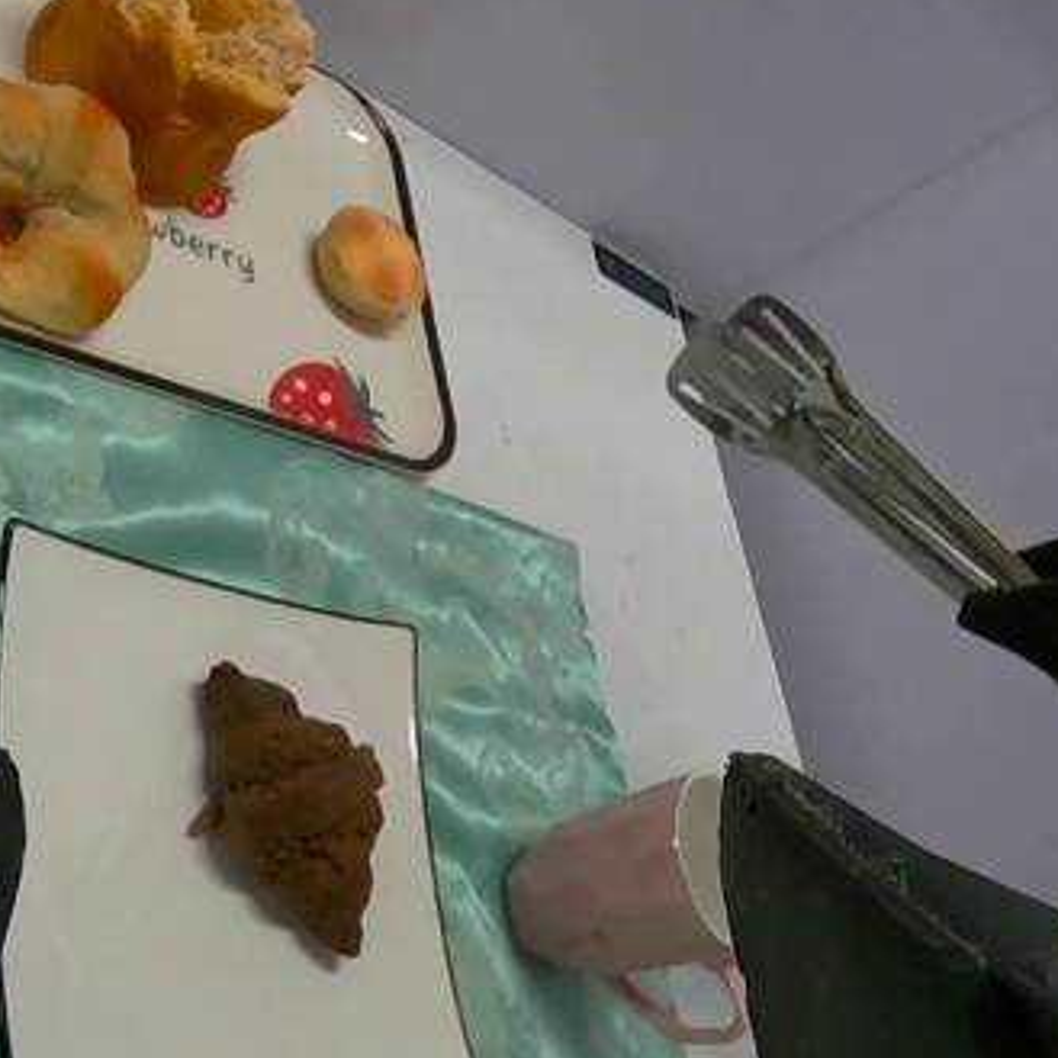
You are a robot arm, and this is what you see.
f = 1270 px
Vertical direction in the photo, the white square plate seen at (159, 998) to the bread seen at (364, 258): up.
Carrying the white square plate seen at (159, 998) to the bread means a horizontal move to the right in the frame.
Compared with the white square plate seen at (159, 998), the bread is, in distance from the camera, farther.
